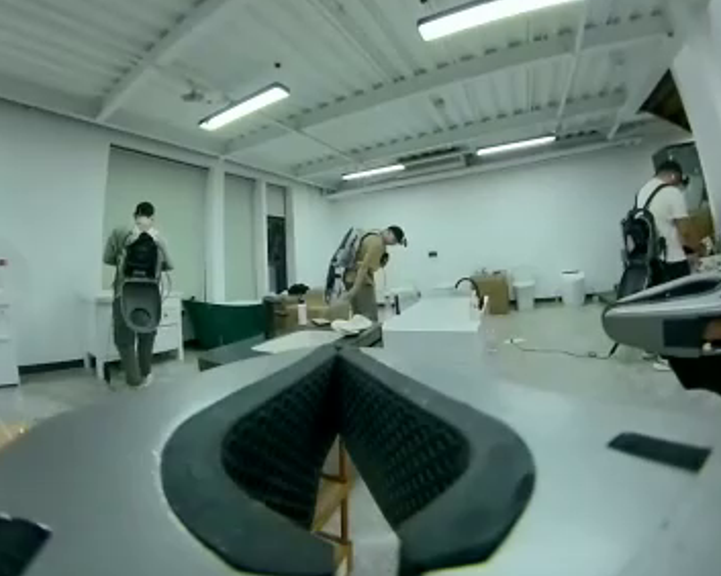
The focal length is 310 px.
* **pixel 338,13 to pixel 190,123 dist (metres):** 2.47
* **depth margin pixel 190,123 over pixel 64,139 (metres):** 0.97
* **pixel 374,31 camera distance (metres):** 1.85
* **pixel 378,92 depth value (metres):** 2.74
